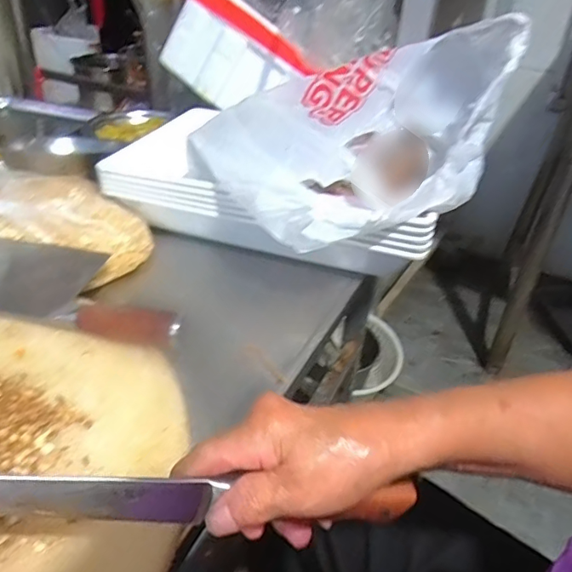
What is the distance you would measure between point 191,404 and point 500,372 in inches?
40.86

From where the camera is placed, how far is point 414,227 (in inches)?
20.10

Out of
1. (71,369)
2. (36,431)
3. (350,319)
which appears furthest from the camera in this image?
(350,319)

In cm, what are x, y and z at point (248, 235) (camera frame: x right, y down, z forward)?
(-4.4, -5.9, 59.1)

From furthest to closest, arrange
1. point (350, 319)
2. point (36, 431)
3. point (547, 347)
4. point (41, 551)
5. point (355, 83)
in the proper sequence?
point (547, 347) → point (350, 319) → point (355, 83) → point (36, 431) → point (41, 551)

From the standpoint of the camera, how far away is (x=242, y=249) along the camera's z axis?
0.615m

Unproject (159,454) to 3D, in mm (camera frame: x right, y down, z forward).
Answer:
(-87, 116, 349)

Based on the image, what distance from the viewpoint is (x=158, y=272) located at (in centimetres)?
62.8

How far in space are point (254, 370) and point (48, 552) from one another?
1.237 ft

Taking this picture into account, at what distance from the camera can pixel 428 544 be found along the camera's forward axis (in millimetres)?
443

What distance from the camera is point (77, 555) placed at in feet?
0.945

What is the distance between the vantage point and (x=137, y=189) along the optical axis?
0.596m

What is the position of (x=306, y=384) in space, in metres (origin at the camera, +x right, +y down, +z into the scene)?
(0.037, 0.183, 0.943)

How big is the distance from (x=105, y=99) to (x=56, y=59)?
4.693 ft

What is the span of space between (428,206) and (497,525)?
1.018 ft

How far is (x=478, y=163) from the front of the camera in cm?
54.7

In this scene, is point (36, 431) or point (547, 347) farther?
point (547, 347)

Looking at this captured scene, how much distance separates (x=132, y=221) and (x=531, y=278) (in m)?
1.338

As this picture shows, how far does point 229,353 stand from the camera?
65.0 cm

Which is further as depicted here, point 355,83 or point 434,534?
point 355,83

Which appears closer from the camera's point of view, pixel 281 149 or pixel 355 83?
pixel 281 149

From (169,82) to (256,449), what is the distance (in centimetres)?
78.3

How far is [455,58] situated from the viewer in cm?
56.8
